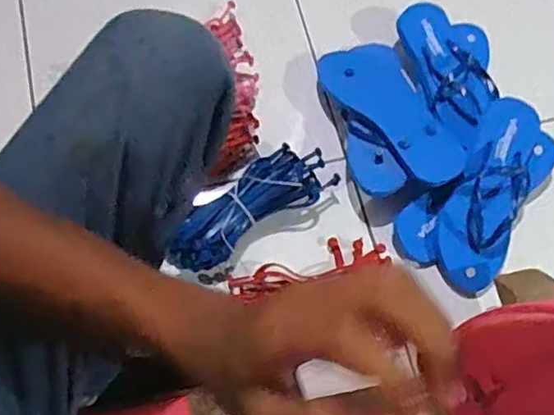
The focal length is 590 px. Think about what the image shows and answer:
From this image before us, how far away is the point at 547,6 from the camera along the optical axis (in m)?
1.052

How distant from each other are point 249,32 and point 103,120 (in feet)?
2.290

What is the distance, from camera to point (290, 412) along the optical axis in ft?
0.818

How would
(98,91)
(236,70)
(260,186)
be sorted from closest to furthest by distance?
(98,91) < (260,186) < (236,70)

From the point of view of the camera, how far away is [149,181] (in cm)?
41.7

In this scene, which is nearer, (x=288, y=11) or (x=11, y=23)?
(x=11, y=23)

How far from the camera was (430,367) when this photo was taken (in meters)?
0.222

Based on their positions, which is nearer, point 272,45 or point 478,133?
point 478,133

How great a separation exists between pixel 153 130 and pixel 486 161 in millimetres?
484

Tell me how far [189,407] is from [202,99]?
1.090 feet

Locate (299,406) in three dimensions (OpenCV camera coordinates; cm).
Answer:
(1.0, 8.3, 24.6)

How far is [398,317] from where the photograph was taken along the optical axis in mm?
221

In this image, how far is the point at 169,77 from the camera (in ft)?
1.293

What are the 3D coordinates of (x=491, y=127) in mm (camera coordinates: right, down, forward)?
(274, -102, 767)

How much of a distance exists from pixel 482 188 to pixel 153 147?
1.536 feet

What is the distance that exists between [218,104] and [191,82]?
0.025 meters

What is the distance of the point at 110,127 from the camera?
0.400 meters

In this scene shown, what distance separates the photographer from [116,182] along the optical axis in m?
0.414

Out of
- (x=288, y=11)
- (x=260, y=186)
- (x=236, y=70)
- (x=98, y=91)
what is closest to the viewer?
(x=98, y=91)

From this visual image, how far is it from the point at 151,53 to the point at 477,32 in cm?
62.1

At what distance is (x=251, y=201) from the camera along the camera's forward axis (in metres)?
0.725

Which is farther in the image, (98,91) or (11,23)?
(11,23)

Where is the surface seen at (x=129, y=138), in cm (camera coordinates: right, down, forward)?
(-10.1, -4.7, 40.0)
